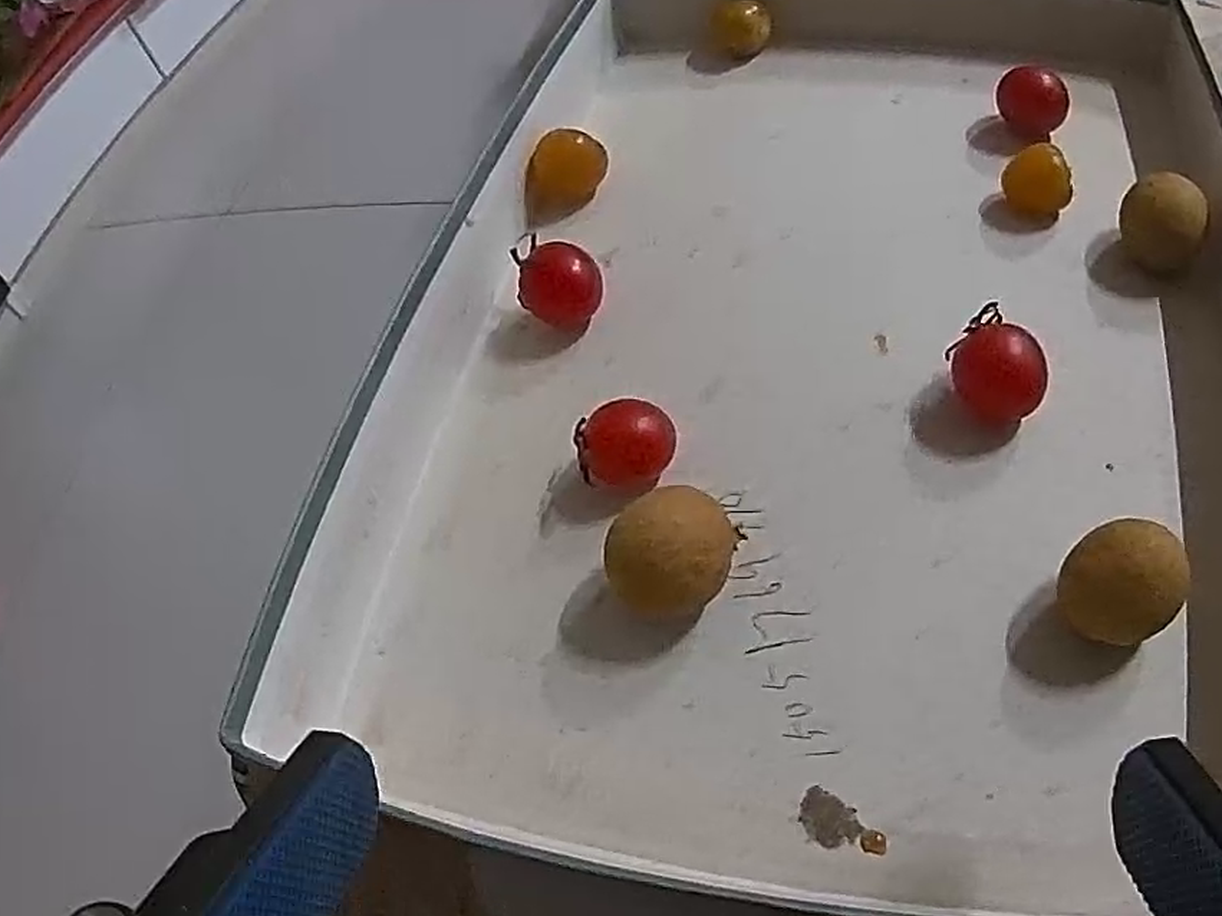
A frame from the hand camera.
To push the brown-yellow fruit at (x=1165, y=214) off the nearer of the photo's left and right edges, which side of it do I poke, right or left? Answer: left
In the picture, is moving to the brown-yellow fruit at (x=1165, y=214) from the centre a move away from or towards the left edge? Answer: away from
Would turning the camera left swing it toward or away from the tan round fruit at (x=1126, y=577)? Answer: away from
